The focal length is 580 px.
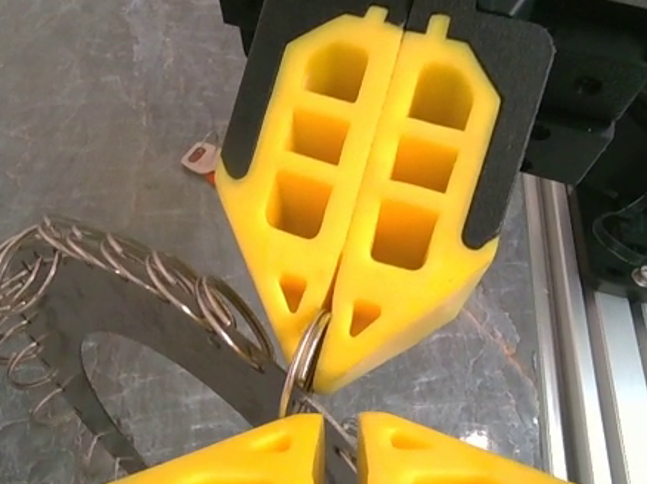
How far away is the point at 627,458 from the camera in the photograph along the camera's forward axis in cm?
28.3

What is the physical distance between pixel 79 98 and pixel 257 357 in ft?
1.050

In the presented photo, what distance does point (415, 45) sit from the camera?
0.323 feet

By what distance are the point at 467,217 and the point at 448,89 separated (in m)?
0.023

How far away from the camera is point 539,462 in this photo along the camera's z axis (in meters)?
0.274

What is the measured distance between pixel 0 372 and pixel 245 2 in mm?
207

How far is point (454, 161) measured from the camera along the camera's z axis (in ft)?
0.322

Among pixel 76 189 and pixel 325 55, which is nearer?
pixel 325 55

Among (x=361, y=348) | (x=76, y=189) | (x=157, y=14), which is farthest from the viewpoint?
(x=157, y=14)

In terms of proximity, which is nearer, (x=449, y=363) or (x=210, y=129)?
(x=449, y=363)

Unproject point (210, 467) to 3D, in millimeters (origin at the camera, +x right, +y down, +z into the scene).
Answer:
(-14, 28, 73)

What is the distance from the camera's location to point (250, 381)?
116mm

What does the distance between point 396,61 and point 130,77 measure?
13.32 inches

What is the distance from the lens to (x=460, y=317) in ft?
1.037

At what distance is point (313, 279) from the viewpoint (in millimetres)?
98

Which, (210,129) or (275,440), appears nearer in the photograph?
(275,440)

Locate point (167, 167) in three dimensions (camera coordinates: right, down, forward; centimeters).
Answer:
(-9.3, -4.5, 34.8)

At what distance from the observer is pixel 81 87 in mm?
379

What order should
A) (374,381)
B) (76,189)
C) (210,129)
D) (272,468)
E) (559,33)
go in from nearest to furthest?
(272,468), (559,33), (374,381), (76,189), (210,129)

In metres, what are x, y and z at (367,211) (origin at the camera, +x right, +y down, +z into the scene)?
(0.007, -0.005, 0.098)

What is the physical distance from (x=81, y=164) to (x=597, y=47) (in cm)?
29.4

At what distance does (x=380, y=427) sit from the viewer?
0.276 ft

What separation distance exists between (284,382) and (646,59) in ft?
0.327
